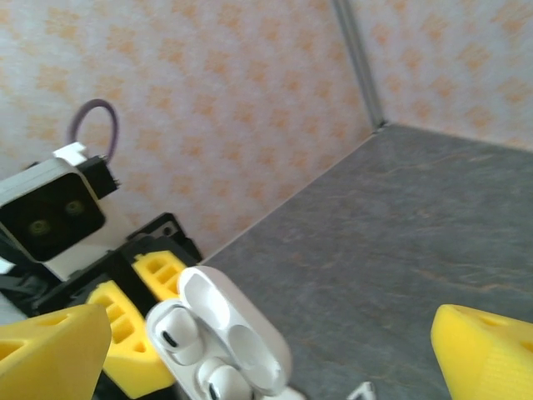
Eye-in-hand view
Aligning with the white charging case at pixel (x=237, y=335). Lateral correction? Vertical correction? Answer in a sentence. To line the gripper up with the white charging case at pixel (x=237, y=335), it should move 1.3 centimeters to the left and 3.1 centimeters down.
For the hand to aim right at the white earbud at pixel (x=176, y=329), up or down according to its camera? Answer in a sentence. In my own camera frame, to point at the white earbud at pixel (x=176, y=329) I have to go down.
Does the white earbud at pixel (x=176, y=329) appear on the right-hand side relative to the gripper? Yes or no? No.
